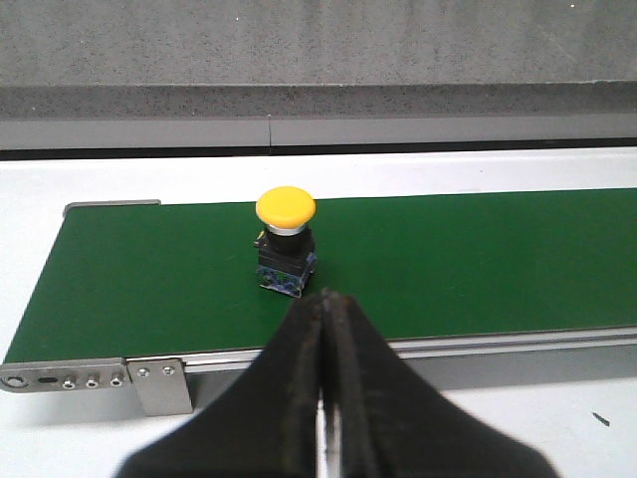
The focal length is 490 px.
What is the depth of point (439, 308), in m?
0.349
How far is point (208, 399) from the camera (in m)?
0.359
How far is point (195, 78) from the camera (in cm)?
53.6
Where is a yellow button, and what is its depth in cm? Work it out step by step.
Pixel: (286, 206)
Endpoints: (256, 207), (315, 207)
Size in pixels = 315 - 256 = 59 px
Real size ~ 3.8 cm
Distance from the camera = focal length * real size / size in pixels = 490 * 3.8 / 59 = 31.6 cm
